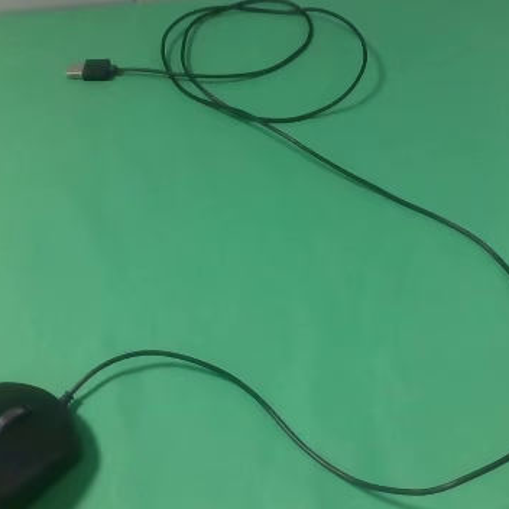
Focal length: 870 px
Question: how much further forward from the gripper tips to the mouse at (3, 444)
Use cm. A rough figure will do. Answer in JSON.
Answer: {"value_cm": 22}

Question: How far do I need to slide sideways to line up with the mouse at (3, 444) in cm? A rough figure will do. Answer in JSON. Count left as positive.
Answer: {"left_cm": 11}

